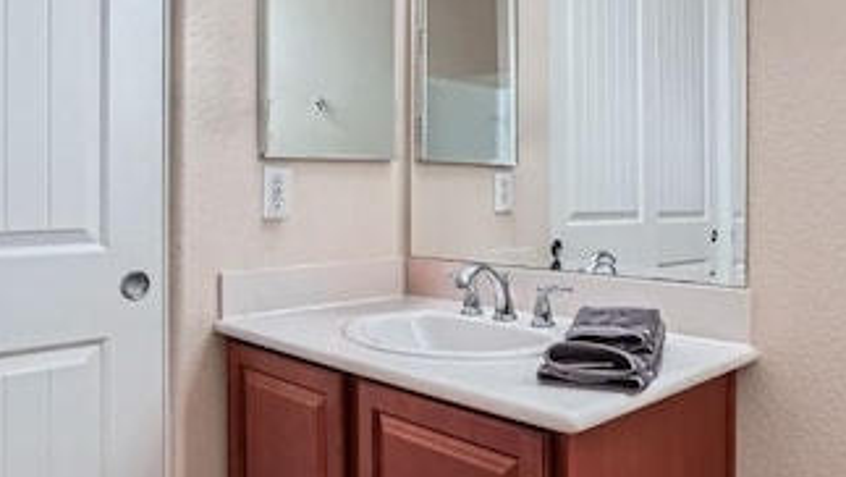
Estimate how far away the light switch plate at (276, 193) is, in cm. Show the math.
Edges: (277, 166), (274, 221)
Physical size ~ 13.0 cm
Size in pixels = sqrt((277 - 274)**2 + (221 - 166)**2) = 55 px
Focal length ~ 740 px
Distance from the camera = focal length * physical size / size in pixels = 740 * 13.0 / 55 = 174.9 cm
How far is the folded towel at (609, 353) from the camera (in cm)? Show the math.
Edges: (545, 350), (664, 350)
Physical size ~ 18.5 cm
Size in pixels = 664 - 545 = 119 px
Distance from the camera = focal length * physical size / size in pixels = 740 * 18.5 / 119 = 115.0 cm
